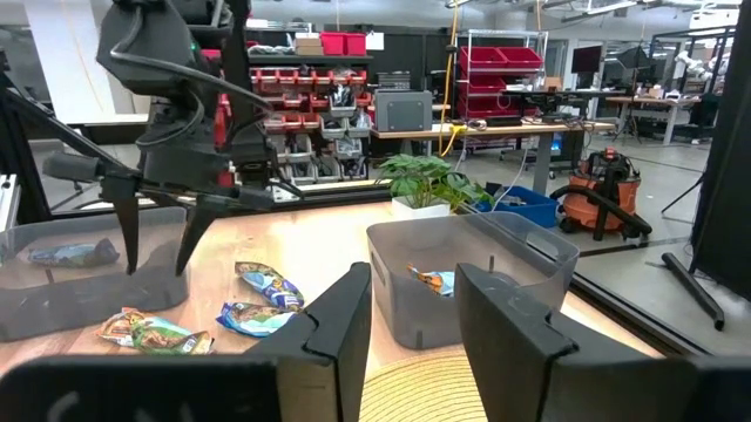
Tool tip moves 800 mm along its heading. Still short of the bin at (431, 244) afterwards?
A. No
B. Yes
A
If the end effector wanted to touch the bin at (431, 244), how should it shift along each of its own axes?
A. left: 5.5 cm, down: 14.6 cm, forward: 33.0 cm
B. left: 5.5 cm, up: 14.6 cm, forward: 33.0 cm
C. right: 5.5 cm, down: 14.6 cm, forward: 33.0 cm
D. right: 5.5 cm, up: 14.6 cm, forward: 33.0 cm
C
